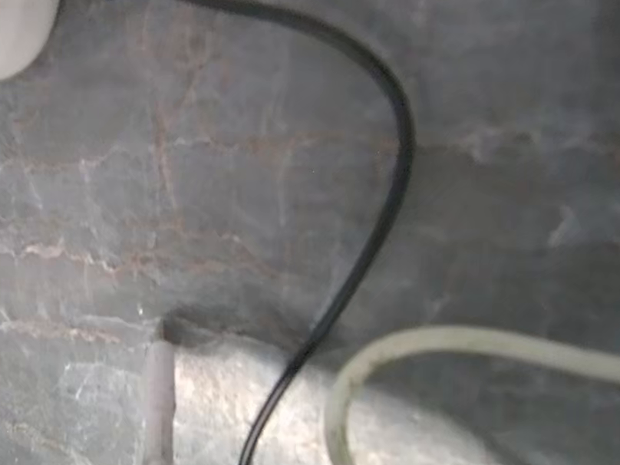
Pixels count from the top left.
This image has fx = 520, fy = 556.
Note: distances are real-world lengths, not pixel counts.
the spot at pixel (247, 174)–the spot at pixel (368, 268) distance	0.033 m
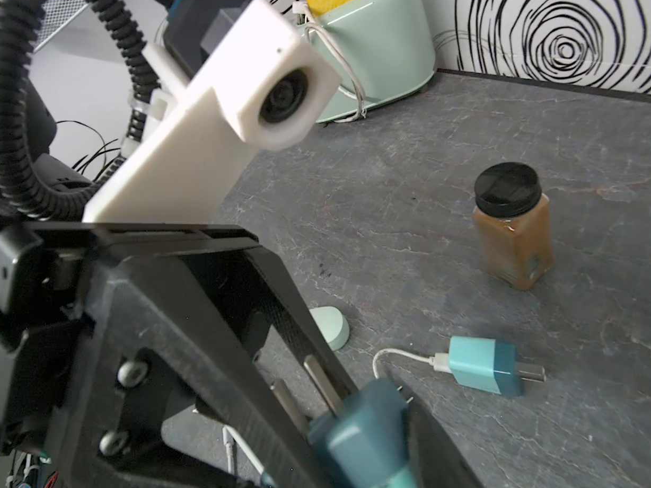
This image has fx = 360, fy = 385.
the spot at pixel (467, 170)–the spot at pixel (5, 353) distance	0.478 m
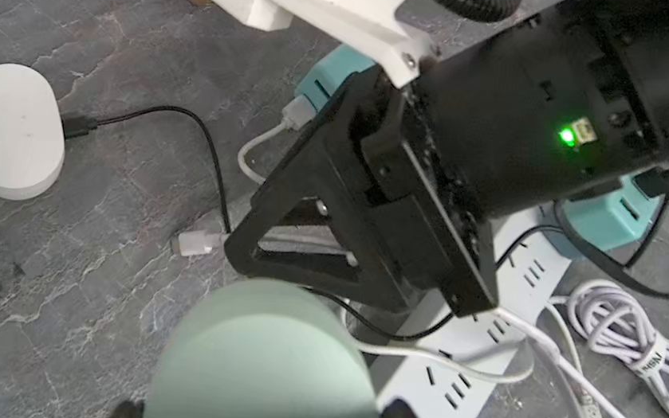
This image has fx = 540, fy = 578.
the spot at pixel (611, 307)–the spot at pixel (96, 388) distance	0.311 m
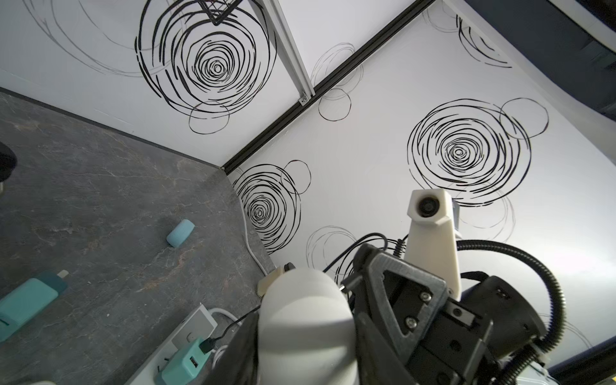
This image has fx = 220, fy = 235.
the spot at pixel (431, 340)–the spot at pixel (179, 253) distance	0.425 m
